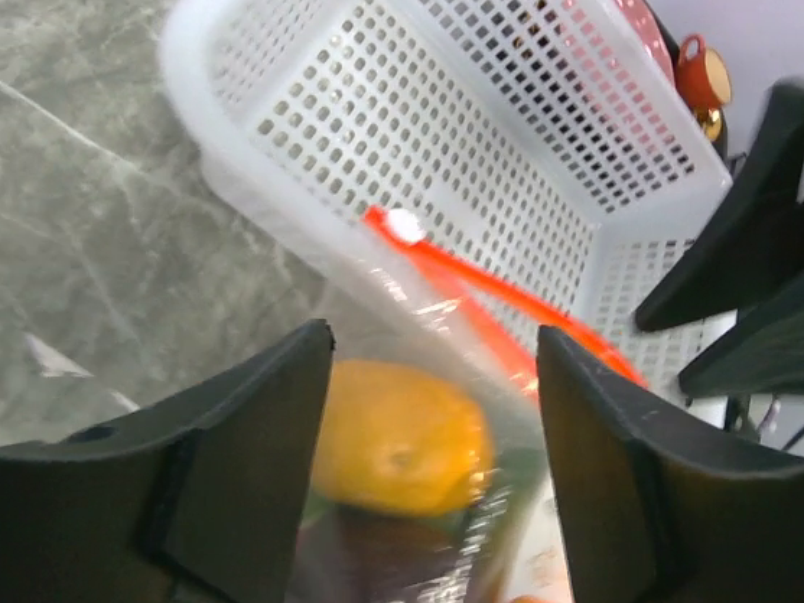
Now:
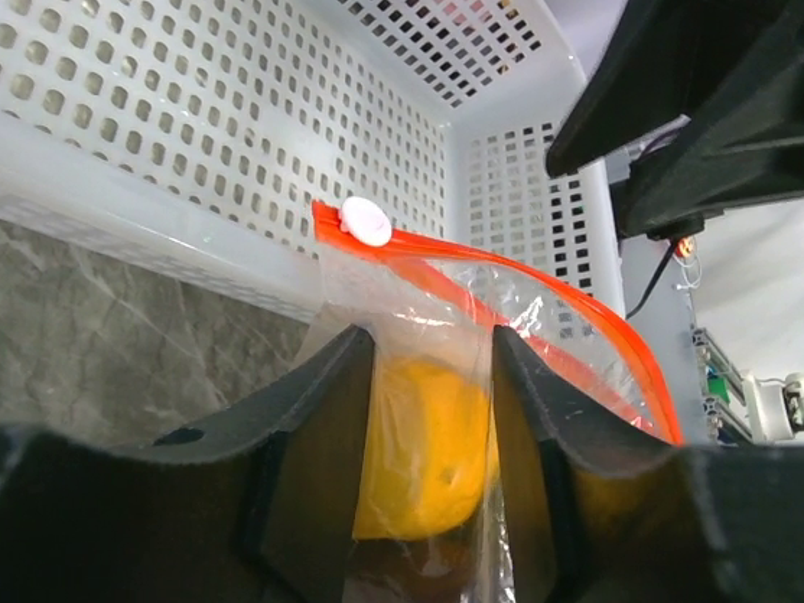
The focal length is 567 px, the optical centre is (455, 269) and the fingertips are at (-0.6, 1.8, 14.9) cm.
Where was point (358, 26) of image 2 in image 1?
[532, 133]
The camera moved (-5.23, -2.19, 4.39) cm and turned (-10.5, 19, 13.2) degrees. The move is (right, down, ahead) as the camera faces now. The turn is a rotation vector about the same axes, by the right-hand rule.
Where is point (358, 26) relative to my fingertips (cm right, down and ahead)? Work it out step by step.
Same point in image 1: (532, 133)
Lens distortion: small
With the camera's turn undone = (532, 133) rotated by (10.5, -19, -13.2) degrees = (293, 20)
Shift in x = 293 - 358 = -65 px
Pixels from centre = 293 - 455 = -162 px
Depth = (focal length · move right - pixels from centre · move ahead) / shift = (567 · (-5.23) - (-162) · 4.39) / (-65) = (-2965.41 - (-711.18)) / (-65) = -2254.23 / (-65) = 34.7 cm
Right of the camera = (x - centre x) · depth / focal length = (358 - 455) · 34.7 / 567 = -5.9 cm
Down from the camera = (y - centre y) · depth / focal length = (26 - 269) · 34.7 / 567 = -14.9 cm
From the fingertips = (right, down, depth) - fingertips = (-5.9, -14.9, 34.7) - (-0.6, 1.8, 14.9) = (-5.3, -16.7, 19.8) cm
Between the fingers? no
